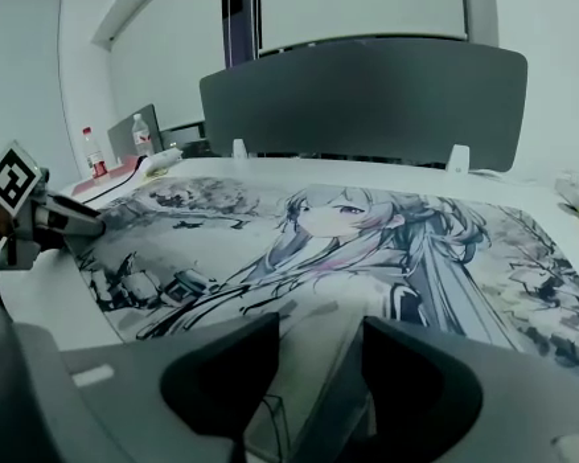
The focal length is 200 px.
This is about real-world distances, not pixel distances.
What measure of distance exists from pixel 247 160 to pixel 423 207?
1.464 ft

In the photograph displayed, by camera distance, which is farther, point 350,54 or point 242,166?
point 242,166

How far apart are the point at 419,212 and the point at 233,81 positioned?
52.1cm

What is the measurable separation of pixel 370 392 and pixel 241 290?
0.345 feet

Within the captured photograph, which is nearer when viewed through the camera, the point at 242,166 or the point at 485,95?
the point at 485,95

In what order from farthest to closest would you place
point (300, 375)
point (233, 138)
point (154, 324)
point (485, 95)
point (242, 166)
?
point (233, 138) > point (242, 166) > point (485, 95) > point (154, 324) > point (300, 375)

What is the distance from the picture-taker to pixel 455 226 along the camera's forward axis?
16.4 centimetres

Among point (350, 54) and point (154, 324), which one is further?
point (350, 54)

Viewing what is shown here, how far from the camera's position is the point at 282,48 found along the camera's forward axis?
0.545 metres

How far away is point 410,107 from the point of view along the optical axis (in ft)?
0.930

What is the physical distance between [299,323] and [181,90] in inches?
44.32

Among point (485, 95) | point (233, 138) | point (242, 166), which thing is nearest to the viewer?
point (485, 95)

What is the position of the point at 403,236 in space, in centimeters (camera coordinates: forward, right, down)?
(16.8, 10.7, 0.5)

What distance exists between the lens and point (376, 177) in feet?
1.002

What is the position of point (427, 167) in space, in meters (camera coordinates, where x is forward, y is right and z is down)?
(0.332, 0.276, -0.130)

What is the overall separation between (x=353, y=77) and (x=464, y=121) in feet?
0.730

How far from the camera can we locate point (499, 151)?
23.1 centimetres

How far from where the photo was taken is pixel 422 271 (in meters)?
0.129

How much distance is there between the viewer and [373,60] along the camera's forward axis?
0.879ft

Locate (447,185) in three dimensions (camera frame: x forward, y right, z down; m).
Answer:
(0.250, 0.246, -0.071)

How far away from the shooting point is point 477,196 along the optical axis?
0.209 m

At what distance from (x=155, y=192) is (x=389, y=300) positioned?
1.530 ft

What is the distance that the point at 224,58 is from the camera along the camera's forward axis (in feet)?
2.047
